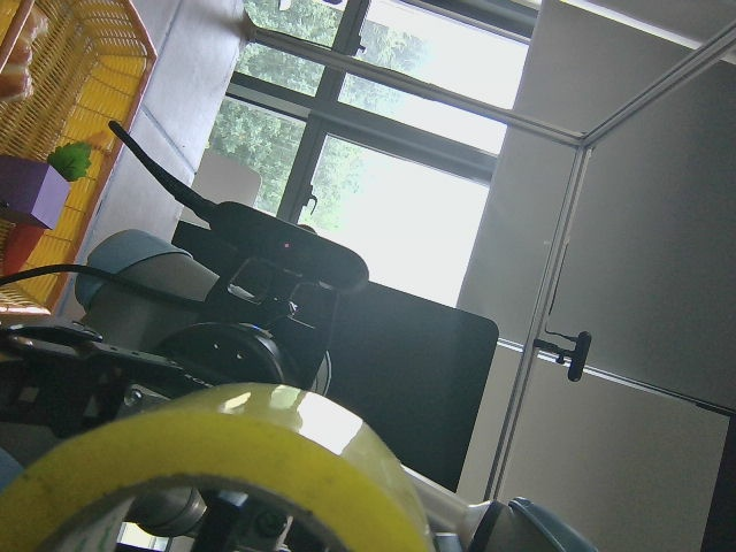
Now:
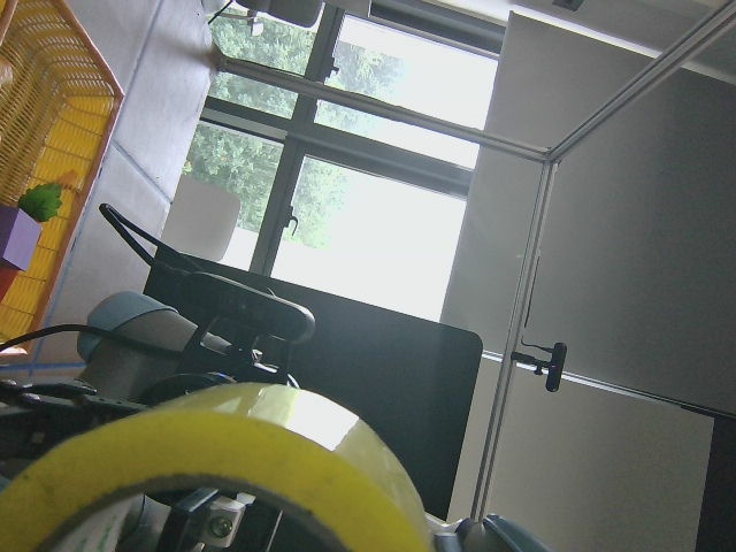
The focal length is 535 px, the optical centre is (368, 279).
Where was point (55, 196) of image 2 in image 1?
[85, 155]
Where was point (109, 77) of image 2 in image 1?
[144, 36]
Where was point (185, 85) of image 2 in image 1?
[215, 54]
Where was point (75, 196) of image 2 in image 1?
[104, 157]
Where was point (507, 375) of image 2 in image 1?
[528, 362]
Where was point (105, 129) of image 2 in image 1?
[136, 90]
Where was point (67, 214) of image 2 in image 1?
[95, 175]
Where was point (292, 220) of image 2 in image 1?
[312, 199]
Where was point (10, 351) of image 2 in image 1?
[33, 310]
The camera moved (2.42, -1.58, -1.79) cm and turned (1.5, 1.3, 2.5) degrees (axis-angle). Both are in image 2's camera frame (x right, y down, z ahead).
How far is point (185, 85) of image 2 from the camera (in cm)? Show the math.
Same point in image 1: (215, 54)
Lens distortion: small
With the camera's turn undone = (215, 54) rotated by (-1.5, -1.3, -2.5) degrees = (194, 76)
Parallax in x = 194 - 185 = 9 px, too small to triangulate
Estimated depth ≈ 120.7 cm
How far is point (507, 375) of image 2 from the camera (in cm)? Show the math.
Same point in image 1: (528, 362)
Lens distortion: small
With the camera's turn undone = (528, 362) rotated by (-1.5, -1.3, -2.5) degrees = (519, 369)
Parallax in x = 519 - 507 = 12 px
Pixels from centre = 519 - 368 = 151 px
Depth = (focal length × move right - pixels from centre × move ahead) / parallax = (535 × 2.42 - 151 × (-1.79)) / 12 = (1294.7 - (-270.29)) / 12 = 1564.99 / 12 = 130.4 cm
